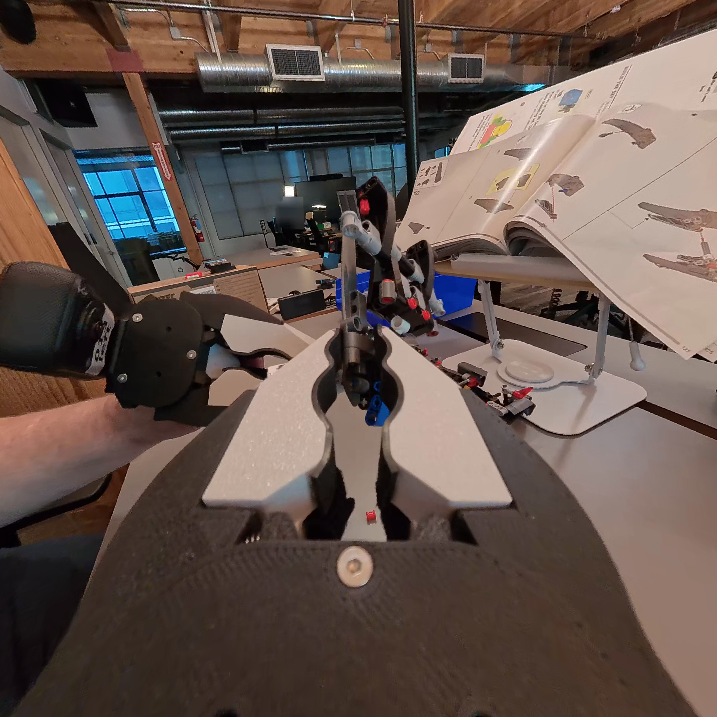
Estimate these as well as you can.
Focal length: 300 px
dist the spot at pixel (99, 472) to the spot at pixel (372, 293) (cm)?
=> 30.1
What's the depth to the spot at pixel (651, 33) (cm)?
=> 474.2
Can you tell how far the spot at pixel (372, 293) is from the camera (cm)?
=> 15.2
